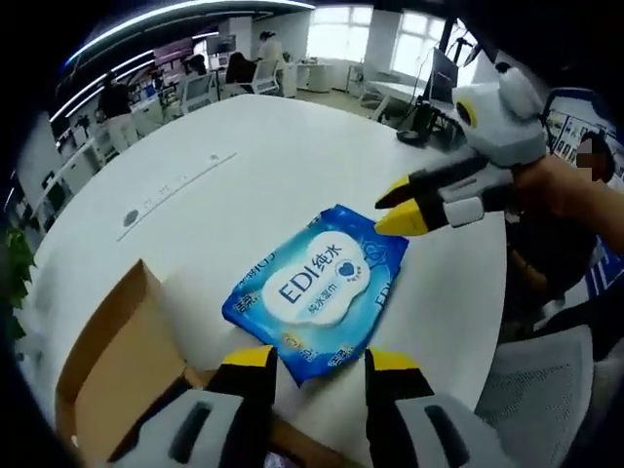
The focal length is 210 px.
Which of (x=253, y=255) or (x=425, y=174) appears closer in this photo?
(x=425, y=174)

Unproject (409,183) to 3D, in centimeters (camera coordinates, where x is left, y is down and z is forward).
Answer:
(-8.5, -6.9, 18.0)

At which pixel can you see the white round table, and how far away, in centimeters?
[244, 176], 32.0 centimeters

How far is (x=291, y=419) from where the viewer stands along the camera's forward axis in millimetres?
141

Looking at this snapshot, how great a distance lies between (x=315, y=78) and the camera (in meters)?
2.995

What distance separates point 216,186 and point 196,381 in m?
0.309

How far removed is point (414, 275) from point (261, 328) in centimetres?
19.0

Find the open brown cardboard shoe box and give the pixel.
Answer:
(112, 362)

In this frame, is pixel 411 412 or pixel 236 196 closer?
pixel 411 412

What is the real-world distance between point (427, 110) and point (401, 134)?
25.3 cm

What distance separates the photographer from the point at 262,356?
0.288 ft

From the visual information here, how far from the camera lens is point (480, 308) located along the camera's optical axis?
218 mm

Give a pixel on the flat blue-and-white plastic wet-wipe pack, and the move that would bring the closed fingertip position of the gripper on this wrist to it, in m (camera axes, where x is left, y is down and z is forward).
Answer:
[319, 288], offset (0.000, -0.021, 0.054)

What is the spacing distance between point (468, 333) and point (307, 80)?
15.330 feet

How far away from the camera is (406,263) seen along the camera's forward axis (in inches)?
9.78

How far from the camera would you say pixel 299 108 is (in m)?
0.564

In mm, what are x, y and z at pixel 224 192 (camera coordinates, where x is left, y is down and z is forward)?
(157, -100, 295)

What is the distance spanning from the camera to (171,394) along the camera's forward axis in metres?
0.078

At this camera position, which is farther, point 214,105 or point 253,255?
point 214,105

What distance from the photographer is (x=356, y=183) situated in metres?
0.330
